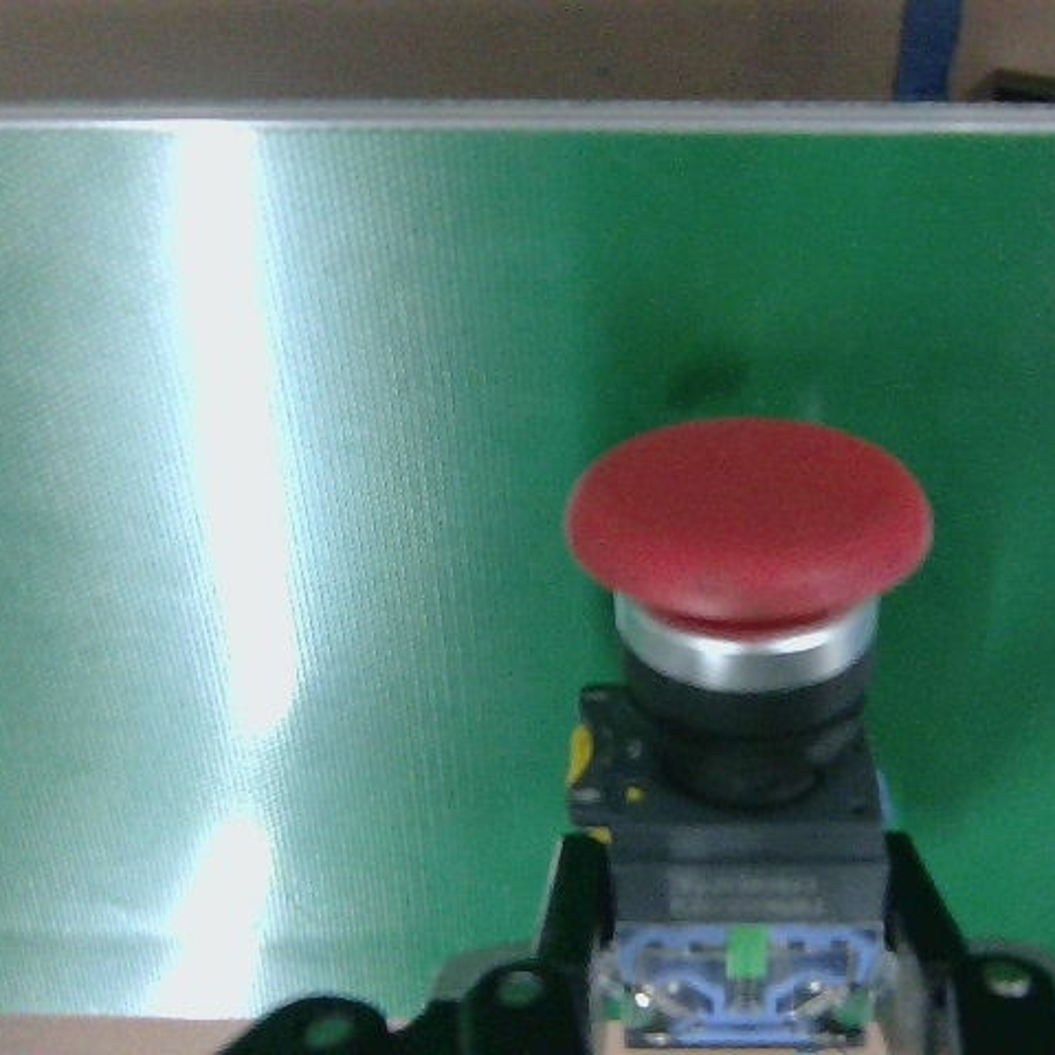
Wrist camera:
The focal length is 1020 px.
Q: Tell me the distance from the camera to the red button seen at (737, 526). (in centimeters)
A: About 11.8 cm.
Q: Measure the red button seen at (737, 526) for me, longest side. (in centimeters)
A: About 4.3 cm.
